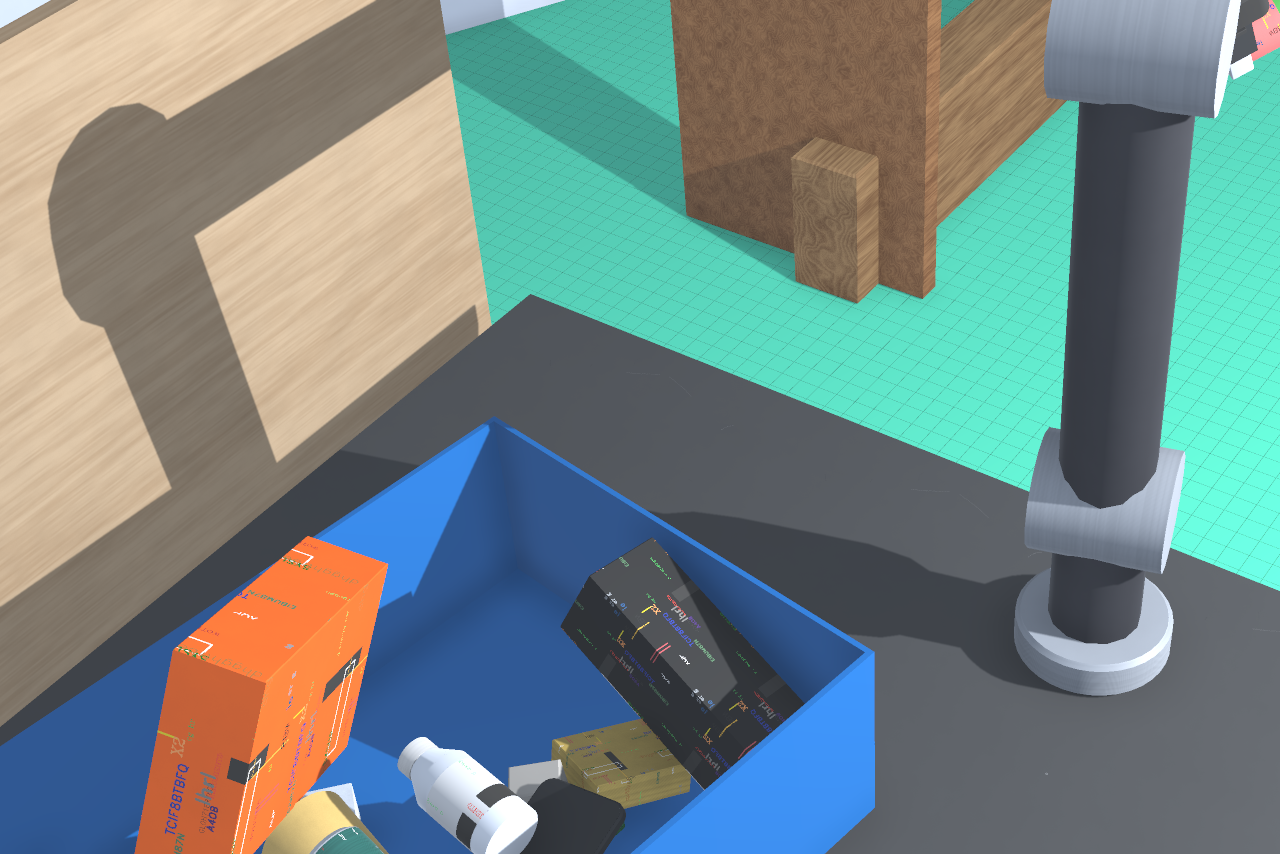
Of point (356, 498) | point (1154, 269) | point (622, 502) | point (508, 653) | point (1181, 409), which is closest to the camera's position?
point (1154, 269)

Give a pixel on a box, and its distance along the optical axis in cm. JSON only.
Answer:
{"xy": [678, 661], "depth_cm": 143.9}

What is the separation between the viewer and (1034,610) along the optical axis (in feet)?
5.225

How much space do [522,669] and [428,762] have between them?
0.244 meters

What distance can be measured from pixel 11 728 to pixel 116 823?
187mm

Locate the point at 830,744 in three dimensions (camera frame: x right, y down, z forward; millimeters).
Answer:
(134, 223, 1401)

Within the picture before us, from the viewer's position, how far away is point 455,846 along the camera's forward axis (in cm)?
149.8

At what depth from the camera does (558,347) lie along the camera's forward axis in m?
1.961

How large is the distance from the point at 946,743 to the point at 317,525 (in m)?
0.603

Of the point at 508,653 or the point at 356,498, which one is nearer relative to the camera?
the point at 508,653

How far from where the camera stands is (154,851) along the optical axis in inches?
51.64

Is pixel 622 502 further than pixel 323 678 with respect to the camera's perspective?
Yes

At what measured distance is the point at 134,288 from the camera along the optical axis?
1.688m

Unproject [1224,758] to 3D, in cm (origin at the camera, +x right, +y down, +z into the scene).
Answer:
(44.3, 25.1, 150.8)

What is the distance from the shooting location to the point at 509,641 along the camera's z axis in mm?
1656

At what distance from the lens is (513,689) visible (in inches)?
63.58

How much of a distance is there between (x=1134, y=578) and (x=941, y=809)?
0.231 metres

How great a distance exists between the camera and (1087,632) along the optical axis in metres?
1.554
